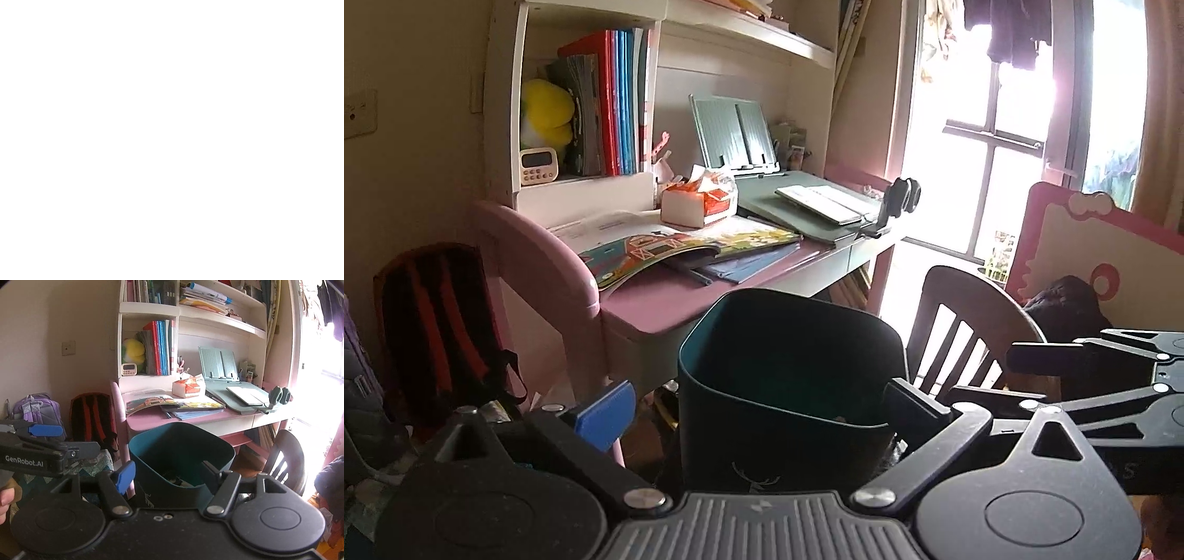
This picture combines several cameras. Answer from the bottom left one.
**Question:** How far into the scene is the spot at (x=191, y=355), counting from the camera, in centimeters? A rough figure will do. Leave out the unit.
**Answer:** 101

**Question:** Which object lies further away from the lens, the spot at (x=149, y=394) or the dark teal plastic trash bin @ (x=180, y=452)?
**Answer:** spot at (x=149, y=394)

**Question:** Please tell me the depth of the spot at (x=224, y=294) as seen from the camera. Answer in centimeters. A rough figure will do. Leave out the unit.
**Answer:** 81

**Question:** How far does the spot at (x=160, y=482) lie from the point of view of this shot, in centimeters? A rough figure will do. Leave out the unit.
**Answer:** 30

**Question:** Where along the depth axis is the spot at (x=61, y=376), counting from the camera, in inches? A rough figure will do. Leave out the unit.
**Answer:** 31

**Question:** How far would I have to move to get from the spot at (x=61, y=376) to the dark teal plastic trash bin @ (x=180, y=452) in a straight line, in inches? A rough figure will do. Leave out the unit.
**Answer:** 33

